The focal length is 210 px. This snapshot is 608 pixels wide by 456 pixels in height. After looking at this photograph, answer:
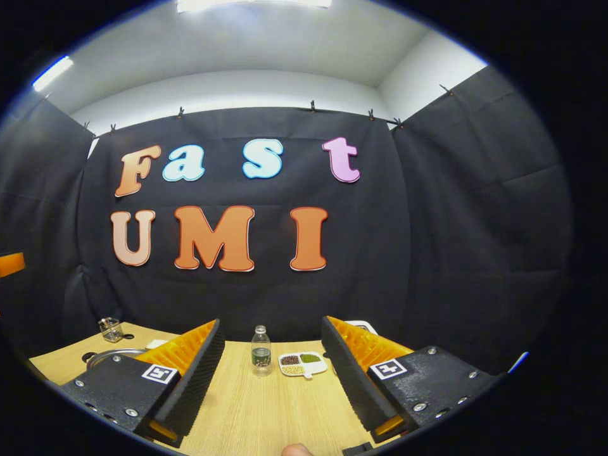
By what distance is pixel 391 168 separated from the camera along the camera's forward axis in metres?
1.029

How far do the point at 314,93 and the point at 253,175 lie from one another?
3.180 ft

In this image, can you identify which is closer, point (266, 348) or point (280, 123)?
point (266, 348)

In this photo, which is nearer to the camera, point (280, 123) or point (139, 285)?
point (139, 285)

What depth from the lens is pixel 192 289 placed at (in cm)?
73.3

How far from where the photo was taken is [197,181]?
79.8cm

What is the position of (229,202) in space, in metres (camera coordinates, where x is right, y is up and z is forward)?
(-0.312, 0.123, 0.811)

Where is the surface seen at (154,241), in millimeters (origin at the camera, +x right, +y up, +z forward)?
(-654, -66, 715)

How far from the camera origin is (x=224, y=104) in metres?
1.069

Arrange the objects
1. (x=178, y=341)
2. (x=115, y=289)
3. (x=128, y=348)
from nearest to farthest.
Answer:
1. (x=178, y=341)
2. (x=128, y=348)
3. (x=115, y=289)

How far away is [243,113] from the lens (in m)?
0.910

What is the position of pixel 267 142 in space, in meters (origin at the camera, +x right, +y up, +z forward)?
(-0.161, 0.472, 0.896)

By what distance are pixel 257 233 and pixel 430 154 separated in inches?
39.98

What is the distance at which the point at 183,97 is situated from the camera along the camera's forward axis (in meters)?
1.019

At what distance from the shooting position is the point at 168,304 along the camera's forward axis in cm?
69.9

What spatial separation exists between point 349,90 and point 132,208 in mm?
1753

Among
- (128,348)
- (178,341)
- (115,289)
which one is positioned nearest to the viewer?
(178,341)

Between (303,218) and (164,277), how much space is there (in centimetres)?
68.8

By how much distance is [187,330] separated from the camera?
0.701 metres

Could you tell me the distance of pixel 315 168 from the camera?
0.915 m

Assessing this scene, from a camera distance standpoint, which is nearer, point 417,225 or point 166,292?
point 166,292

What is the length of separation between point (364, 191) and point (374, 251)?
327mm

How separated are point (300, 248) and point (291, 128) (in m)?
0.699
